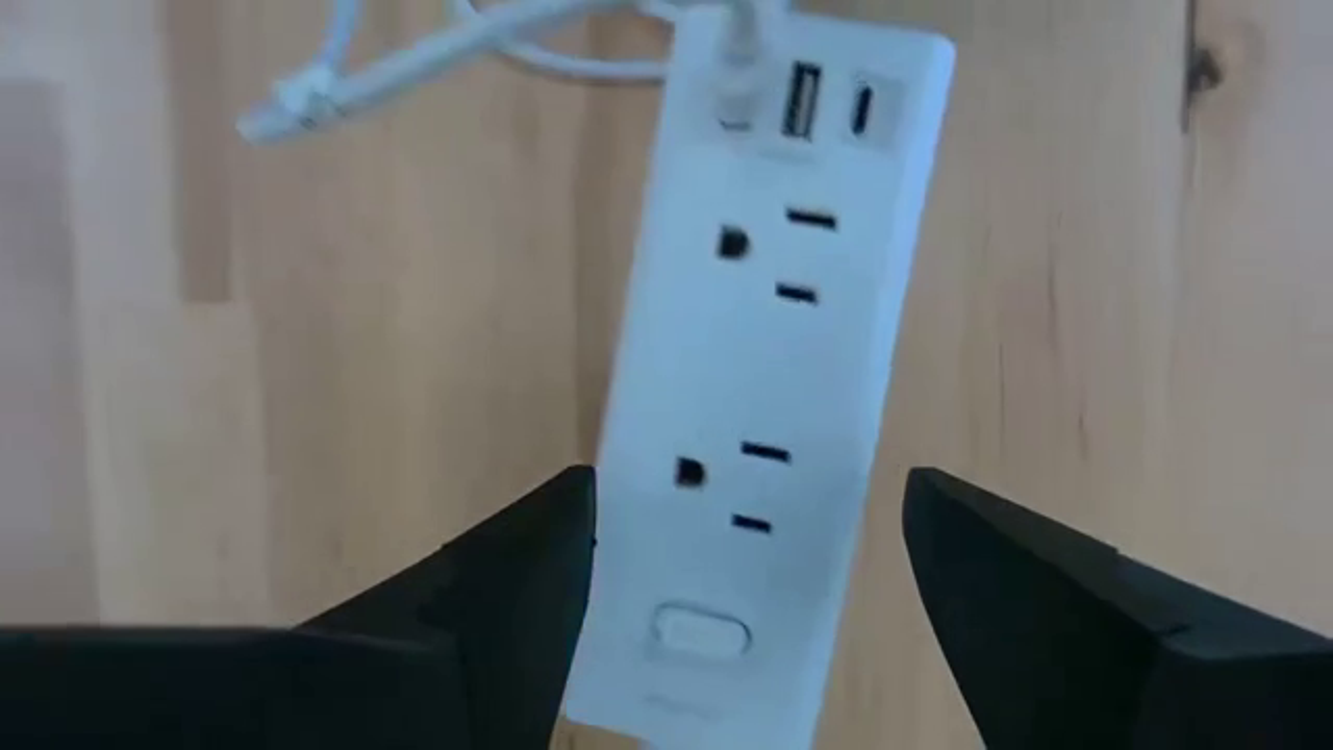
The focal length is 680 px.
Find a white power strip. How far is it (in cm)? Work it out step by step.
Location: (752, 357)
Opposite edges: (616, 359), (884, 399)
Apparent size = sqrt((884 - 616)**2 + (399 - 359)**2) = 271 px
Real size ~ 4.5 cm
Depth = focal length * real size / apparent size = 680 * 4.5 / 271 = 11.3 cm
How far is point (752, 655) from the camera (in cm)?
11.3
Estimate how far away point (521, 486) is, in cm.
16.8
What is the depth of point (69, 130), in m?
0.173
